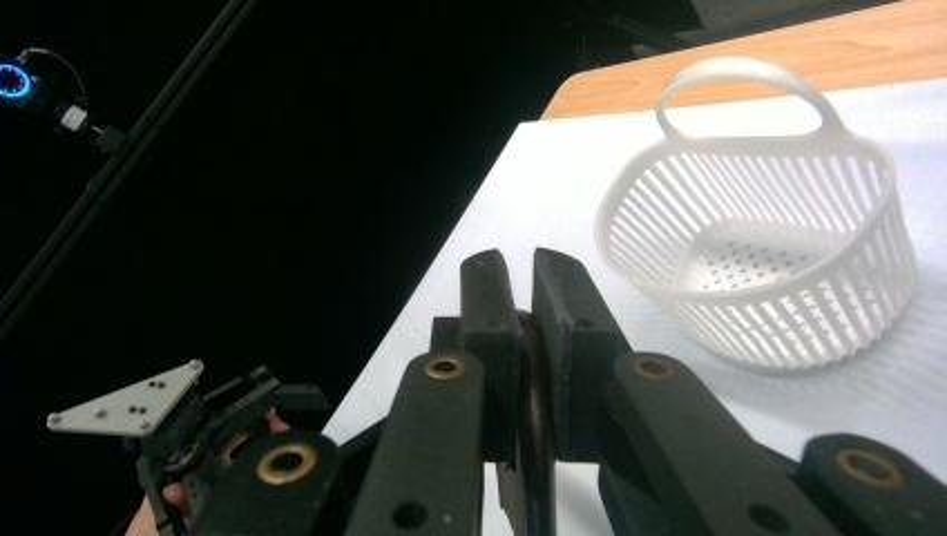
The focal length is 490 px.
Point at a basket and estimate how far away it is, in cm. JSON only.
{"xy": [751, 231], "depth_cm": 31.2}
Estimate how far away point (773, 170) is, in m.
0.249
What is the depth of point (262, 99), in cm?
106.0
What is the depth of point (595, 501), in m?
0.302
